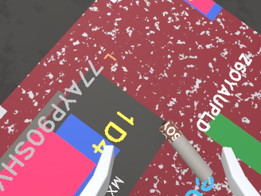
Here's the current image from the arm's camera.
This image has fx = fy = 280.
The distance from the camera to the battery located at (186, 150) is 0.184 meters.
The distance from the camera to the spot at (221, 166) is 0.194 meters.
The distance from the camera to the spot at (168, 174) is 0.192 meters.
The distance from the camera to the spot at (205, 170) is 0.183 meters.
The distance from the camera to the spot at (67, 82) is 0.199 meters.
